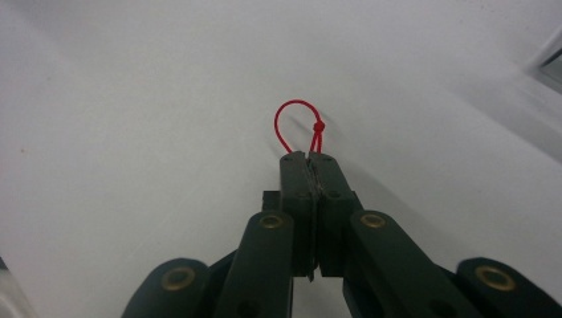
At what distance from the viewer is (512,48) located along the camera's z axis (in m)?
0.122

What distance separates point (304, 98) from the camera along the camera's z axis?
133 mm

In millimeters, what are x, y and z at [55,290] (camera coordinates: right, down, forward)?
(-104, 61, 132)

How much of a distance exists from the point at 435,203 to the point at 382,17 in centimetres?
8.8

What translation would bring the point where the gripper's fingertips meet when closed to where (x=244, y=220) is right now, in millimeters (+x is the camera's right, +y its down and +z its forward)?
(-24, 20, 13)

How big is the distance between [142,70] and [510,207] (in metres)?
0.179

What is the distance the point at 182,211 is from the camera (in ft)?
0.429

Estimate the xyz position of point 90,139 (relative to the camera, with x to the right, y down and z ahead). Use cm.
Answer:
(-9.8, -1.0, 14.8)

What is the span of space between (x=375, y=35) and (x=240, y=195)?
0.318 feet

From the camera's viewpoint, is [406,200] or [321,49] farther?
[321,49]

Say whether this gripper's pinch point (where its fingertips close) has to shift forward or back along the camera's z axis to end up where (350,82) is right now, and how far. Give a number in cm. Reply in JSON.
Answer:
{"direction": "forward", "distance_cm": 1.9}

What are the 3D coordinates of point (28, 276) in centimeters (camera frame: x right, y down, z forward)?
(-12.0, 5.6, 13.6)

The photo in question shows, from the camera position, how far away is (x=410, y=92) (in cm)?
12.5

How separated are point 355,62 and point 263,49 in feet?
0.150

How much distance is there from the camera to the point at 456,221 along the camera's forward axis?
111 millimetres

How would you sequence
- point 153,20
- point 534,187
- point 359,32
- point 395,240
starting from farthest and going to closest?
point 153,20
point 359,32
point 534,187
point 395,240

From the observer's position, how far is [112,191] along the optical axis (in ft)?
0.456

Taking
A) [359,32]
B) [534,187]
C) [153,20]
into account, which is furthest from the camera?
[153,20]

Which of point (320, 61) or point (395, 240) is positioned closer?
point (395, 240)

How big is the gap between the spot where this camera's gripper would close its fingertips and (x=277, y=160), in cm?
2.0

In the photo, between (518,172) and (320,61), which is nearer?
(518,172)

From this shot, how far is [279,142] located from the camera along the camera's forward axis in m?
0.130

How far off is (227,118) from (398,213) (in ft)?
0.283

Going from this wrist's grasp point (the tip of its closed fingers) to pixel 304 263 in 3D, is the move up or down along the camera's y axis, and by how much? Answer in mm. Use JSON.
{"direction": "down", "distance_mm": 23}

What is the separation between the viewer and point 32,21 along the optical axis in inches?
6.87

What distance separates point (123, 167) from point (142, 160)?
0.010m

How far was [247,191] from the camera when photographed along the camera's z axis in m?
0.128
